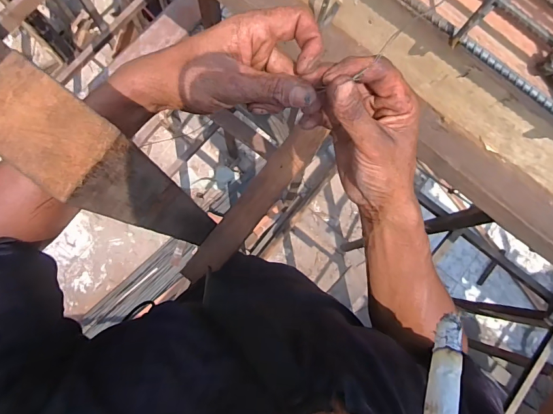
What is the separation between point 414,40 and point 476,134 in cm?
17.7

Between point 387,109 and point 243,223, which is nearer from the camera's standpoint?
point 387,109

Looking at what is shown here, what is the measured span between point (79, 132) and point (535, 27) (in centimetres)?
51.2

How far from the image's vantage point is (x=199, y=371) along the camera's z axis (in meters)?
0.232

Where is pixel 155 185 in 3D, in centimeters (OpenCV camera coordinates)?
(-8.7, -1.6, 26.9)

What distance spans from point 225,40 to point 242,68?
22 mm

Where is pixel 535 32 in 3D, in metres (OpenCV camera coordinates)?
(0.310, -0.208, 0.443)

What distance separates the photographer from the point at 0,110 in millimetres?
184

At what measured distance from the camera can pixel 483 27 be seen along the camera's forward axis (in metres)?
0.460

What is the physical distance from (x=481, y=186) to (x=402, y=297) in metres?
0.272

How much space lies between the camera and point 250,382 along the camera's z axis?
0.225 m

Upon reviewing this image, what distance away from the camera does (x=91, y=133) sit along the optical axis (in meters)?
0.186

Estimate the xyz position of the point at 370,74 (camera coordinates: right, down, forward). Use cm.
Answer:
(6.9, -9.7, 27.2)

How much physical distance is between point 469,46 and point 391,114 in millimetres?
214

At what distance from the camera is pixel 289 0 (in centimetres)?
58.0

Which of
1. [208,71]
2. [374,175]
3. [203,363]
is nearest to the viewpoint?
[203,363]

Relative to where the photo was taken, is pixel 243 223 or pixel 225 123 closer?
pixel 243 223

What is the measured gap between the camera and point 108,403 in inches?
8.52

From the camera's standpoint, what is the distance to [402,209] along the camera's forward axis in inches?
12.74

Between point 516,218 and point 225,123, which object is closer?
point 516,218

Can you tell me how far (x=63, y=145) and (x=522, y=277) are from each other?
1.907 meters

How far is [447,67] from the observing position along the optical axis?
19.55 inches

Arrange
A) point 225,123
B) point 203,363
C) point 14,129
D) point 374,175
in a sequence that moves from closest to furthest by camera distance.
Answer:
point 14,129 → point 203,363 → point 374,175 → point 225,123
